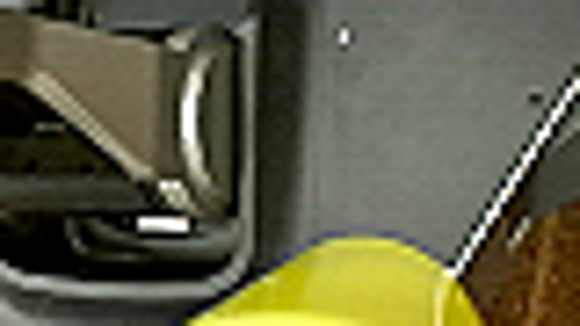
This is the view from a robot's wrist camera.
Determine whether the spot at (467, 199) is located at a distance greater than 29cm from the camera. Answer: Yes
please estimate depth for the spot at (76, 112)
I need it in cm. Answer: It's about 34.1cm away.
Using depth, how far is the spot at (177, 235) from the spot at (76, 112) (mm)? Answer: About 186mm, straight-line.
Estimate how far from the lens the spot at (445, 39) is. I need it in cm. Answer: It's roughly 42.6cm from the lens.
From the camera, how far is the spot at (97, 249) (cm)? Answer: The depth is 55.1cm.
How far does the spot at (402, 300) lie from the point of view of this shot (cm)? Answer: 13.0cm or so.
